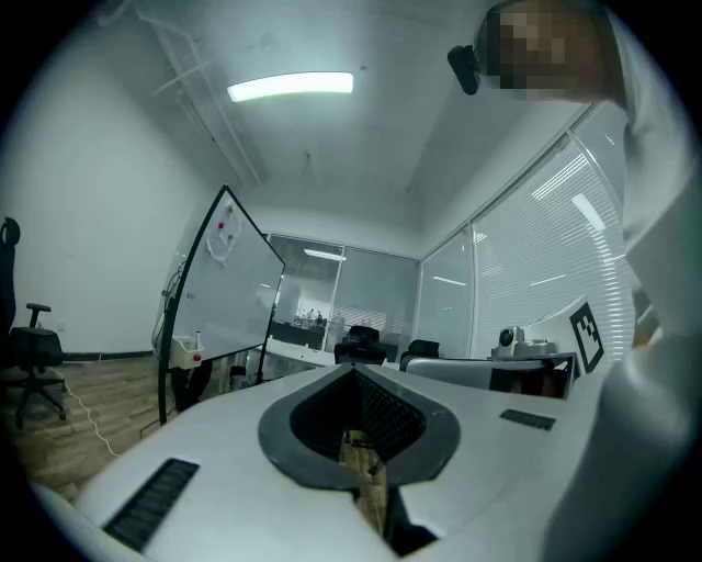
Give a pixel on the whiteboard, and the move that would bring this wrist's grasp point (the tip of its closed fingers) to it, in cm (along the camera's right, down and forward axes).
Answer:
(224, 289), offset (-73.7, -2.1, 71.7)

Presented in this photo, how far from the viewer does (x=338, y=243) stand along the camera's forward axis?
8.358 feet

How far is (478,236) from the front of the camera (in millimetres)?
1293

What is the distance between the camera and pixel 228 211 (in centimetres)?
71.5

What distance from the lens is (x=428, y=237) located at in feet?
7.913

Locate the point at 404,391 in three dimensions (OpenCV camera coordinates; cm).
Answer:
(2.6, 5.1, 6.9)

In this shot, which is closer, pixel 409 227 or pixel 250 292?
pixel 250 292

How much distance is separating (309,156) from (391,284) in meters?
2.504

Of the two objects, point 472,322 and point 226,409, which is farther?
point 472,322

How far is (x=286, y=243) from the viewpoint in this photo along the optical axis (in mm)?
2536

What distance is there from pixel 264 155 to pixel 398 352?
397.1 centimetres

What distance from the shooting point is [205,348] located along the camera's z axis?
702 millimetres

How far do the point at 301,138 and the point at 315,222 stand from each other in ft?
4.472

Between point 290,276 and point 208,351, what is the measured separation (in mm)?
1792

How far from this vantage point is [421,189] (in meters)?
2.609

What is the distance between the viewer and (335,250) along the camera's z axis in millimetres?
2544

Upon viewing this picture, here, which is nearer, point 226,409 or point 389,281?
point 226,409

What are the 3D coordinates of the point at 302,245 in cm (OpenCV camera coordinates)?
(-75.8, -61.1, 254.1)
